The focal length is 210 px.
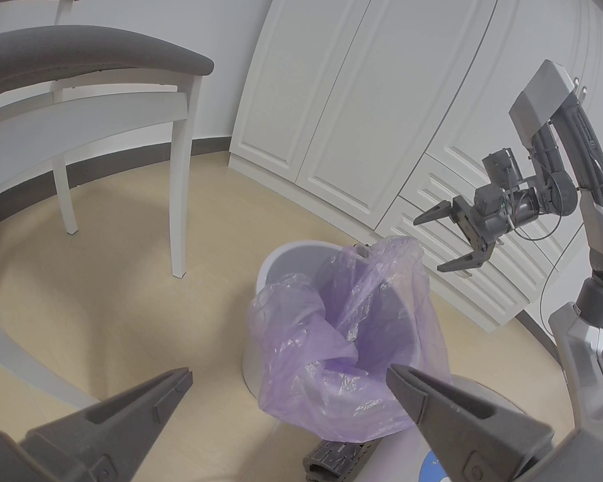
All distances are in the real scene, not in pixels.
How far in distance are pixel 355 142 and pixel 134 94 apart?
0.748 metres

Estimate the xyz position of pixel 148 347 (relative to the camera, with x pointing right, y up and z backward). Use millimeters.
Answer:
(-282, -192, -302)

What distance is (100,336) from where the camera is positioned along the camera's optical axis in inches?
10.61

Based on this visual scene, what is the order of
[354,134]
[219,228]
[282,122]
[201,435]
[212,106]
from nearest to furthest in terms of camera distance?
1. [201,435]
2. [219,228]
3. [354,134]
4. [282,122]
5. [212,106]

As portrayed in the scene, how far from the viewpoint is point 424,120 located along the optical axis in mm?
631

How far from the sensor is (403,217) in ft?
2.608

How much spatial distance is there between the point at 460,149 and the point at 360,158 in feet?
1.187

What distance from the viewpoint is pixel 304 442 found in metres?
0.274

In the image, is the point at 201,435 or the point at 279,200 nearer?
the point at 201,435

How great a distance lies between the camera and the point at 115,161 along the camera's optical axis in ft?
2.152

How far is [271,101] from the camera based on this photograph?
2.696ft

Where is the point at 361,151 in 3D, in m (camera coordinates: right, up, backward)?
(0.228, 0.339, -0.769)

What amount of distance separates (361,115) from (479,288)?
2.731ft

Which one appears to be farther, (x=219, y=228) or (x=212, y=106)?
(x=212, y=106)

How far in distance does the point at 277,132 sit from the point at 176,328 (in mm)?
835

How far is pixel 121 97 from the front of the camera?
0.441ft

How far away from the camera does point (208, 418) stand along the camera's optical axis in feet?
0.833

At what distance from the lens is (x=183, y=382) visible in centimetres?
7.3

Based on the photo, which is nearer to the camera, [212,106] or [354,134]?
[354,134]

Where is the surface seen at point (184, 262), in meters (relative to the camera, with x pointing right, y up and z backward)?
(-0.268, -0.045, -0.443)

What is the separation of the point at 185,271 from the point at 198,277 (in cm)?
3.3

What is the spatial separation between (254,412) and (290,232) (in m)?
0.589

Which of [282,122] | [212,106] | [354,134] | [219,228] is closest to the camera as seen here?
[219,228]
